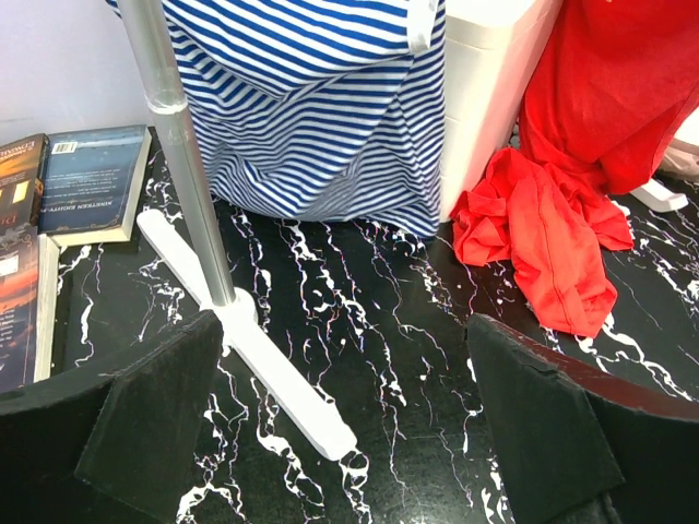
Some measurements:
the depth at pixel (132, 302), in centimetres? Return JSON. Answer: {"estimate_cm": 47.0}
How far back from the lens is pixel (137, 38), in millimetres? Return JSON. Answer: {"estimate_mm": 225}
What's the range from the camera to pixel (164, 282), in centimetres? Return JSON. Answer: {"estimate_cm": 48.9}
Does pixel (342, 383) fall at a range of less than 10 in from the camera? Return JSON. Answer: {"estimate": false}
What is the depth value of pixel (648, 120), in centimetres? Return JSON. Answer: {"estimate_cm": 40.7}
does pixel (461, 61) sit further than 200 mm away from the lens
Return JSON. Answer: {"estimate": true}
